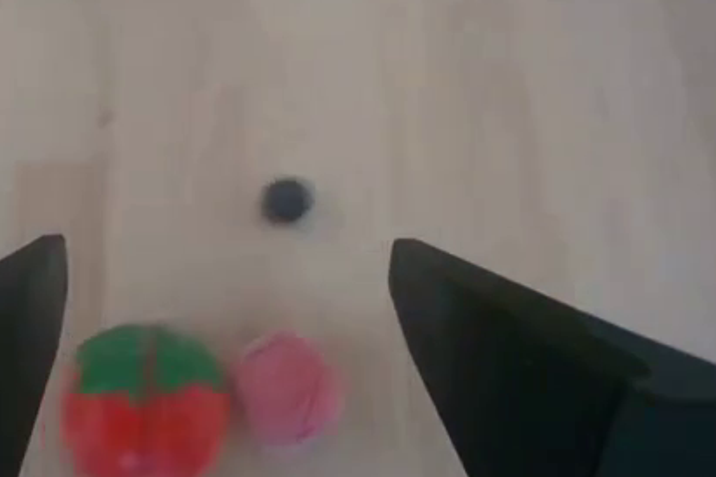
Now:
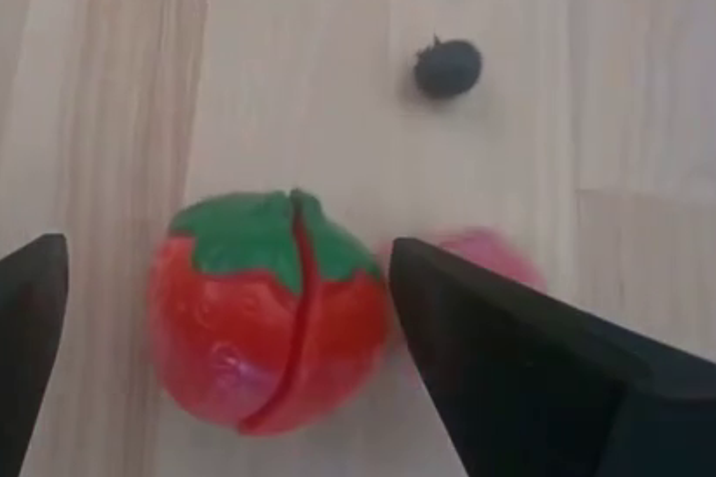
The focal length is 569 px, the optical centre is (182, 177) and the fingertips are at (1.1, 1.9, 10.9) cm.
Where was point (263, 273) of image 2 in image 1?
[120, 392]
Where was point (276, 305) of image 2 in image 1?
[129, 413]
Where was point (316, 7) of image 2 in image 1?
[189, 161]
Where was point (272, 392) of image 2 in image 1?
[135, 475]
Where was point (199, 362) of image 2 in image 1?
[85, 456]
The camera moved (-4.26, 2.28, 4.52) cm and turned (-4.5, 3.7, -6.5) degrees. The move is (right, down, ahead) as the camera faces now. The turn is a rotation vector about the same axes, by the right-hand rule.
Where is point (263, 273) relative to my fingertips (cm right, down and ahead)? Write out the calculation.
Same point in image 1: (120, 392)
Lens distortion: small
With the camera's turn undone = (120, 392) rotated by (4.5, -3.7, 6.5) degrees = (63, 334)
Disparity in x = 63 - 263 = -200 px
Pixels from centre = 63 - 182 = -119 px
Depth = (focal length * move right - pixels from centre * move ahead) / disparity = (569 * (-4.26) - (-119) * 4.52) / (-200) = (-2423.94 - (-537.88)) / (-200) = -1886.06 / (-200) = 9.4 cm
Right of the camera = (x - centre x) * depth / focal length = (263 - 182) * 9.4 / 569 = 1.3 cm
Down from the camera = (y - centre y) * depth / focal length = (273 - 177) * 9.4 / 569 = 1.6 cm
Offset = (right, down, depth) - fingertips = (1.3, 1.6, 9.4) - (1.1, 1.9, 10.9) = (0.2, -0.3, -1.5) cm
Would closing now pinch that exact spot? yes
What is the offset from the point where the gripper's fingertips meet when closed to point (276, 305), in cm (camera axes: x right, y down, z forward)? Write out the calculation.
Same point in image 1: (129, 413)
Lens distortion: small
With the camera's turn undone = (129, 413) rotated by (4.5, -3.7, 6.5) degrees = (70, 355)
Disparity in x = 70 - 276 = -206 px
Pixels from centre = 70 - 182 = -112 px
Depth = (focal length * move right - pixels from centre * move ahead) / disparity = (569 * (-4.26) - (-112) * 4.52) / (-206) = (-2423.94 - (-506.24)) / (-206) = -1917.7 / (-206) = 9.3 cm
Right of the camera = (x - centre x) * depth / focal length = (276 - 182) * 9.3 / 569 = 1.5 cm
Down from the camera = (y - centre y) * depth / focal length = (305 - 177) * 9.3 / 569 = 2.1 cm
Offset = (right, down, depth) - fingertips = (1.5, 2.1, 9.3) - (1.1, 1.9, 10.9) = (0.4, 0.2, -1.6) cm
Would closing now pinch that exact spot? yes
